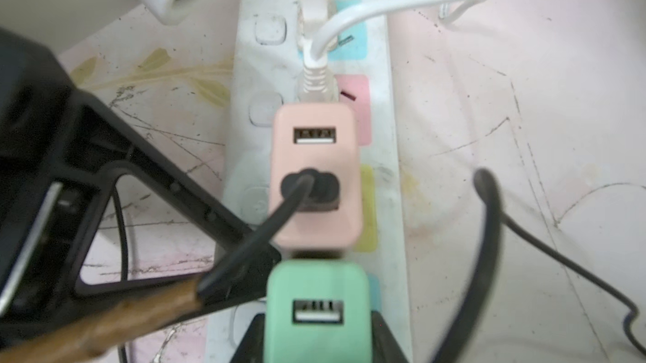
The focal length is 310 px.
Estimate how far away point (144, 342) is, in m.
0.140
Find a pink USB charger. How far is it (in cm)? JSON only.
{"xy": [313, 128], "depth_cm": 8.9}
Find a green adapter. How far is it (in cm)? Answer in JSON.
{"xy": [319, 333], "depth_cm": 7.7}
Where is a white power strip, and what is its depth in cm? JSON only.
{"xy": [268, 65], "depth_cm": 15.6}
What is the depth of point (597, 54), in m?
0.183
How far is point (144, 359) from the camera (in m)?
0.138
